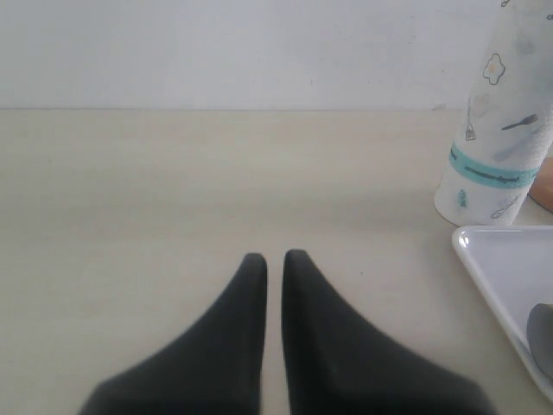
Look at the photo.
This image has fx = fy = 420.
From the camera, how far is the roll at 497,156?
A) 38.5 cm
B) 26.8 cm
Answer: A
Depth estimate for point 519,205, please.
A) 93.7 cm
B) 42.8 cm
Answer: B
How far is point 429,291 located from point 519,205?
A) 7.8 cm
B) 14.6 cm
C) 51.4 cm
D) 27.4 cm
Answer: B
